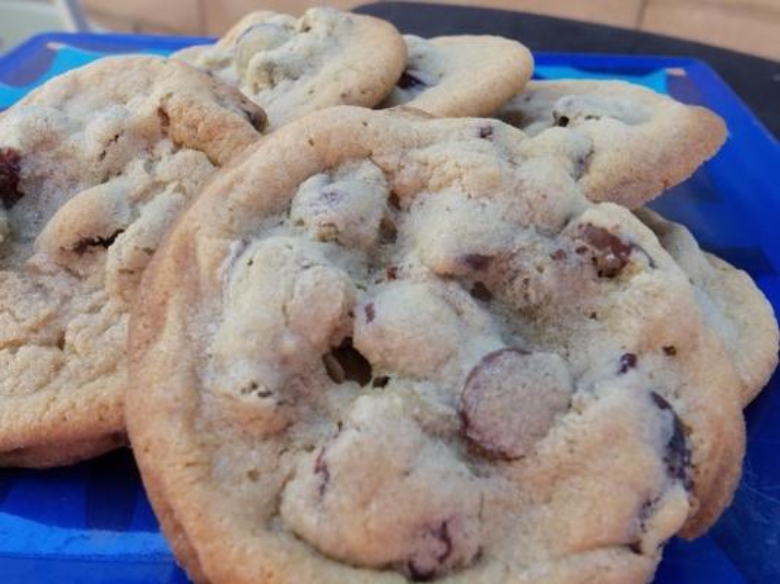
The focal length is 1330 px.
Is the chocolate chip cookie @ x=306, y=60 nearer than 0.51 metres to the camera or not?
A) Yes
B) No
A

If I'm looking through this camera, how far away is pixel x=484, y=206?
A) 0.19 metres
B) 0.45 metres
C) 0.29 metres
C

Between the chocolate chip cookie @ x=306, y=60 and pixel x=677, y=475, what's the distance?
A) 0.64 metres
B) 0.17 metres
C) 0.33 metres
D) 1.26 metres
B

How far back from the lens is pixel x=677, y=475?
A) 0.49 metres
B) 0.27 metres
B

